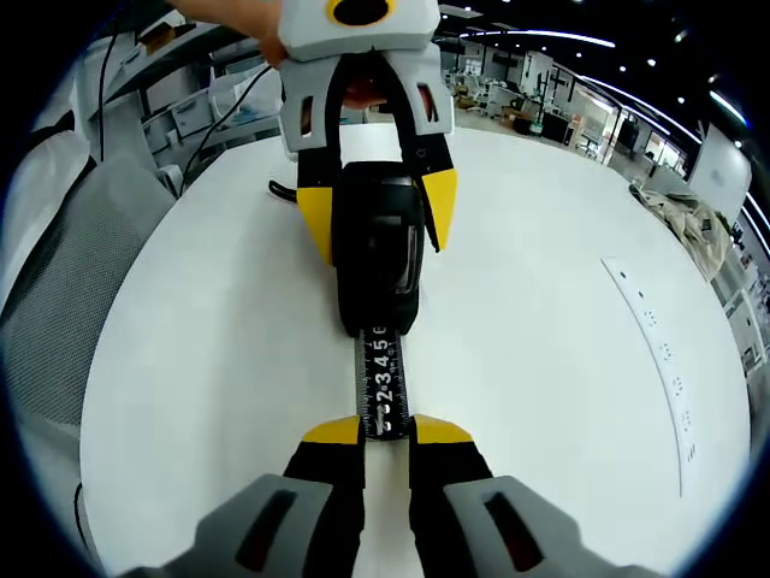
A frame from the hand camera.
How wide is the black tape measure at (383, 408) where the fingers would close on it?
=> 0.024 m
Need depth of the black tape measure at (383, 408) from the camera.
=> 0.117 m
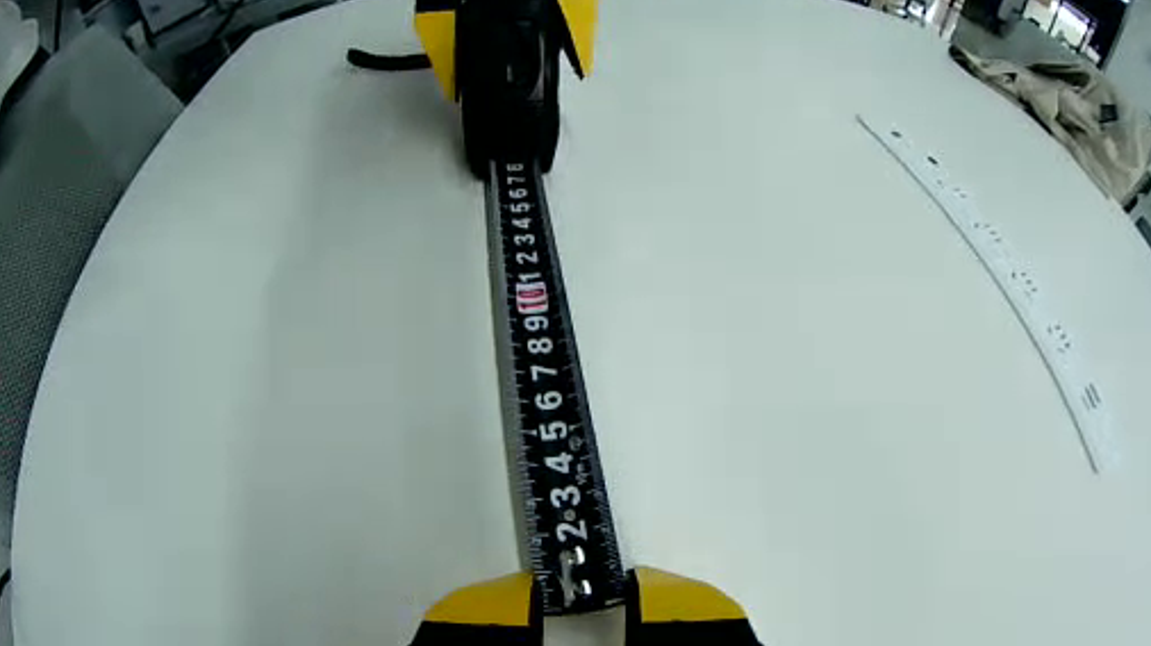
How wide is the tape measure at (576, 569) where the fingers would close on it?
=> 0.025 m
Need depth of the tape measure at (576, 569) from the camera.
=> 0.115 m
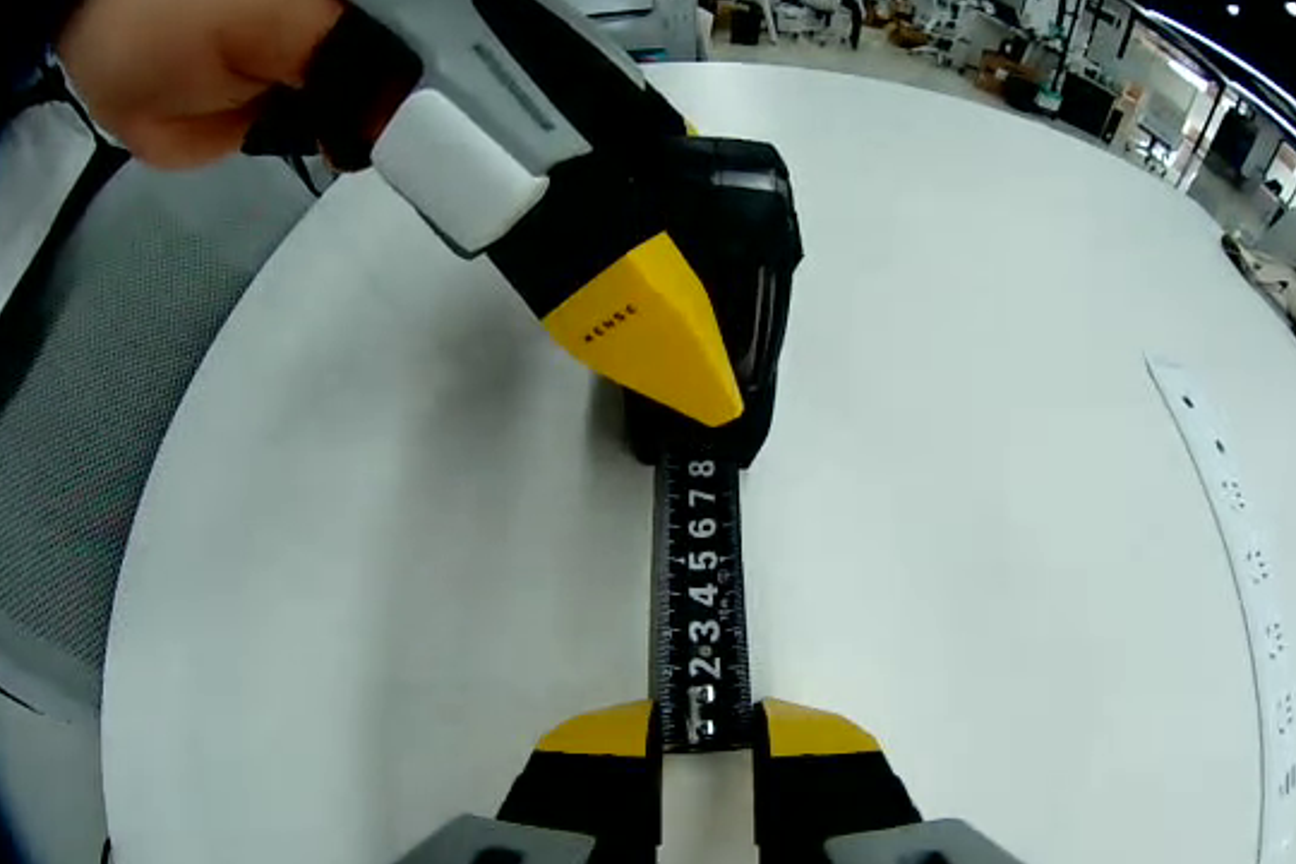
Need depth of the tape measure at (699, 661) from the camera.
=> 0.117 m
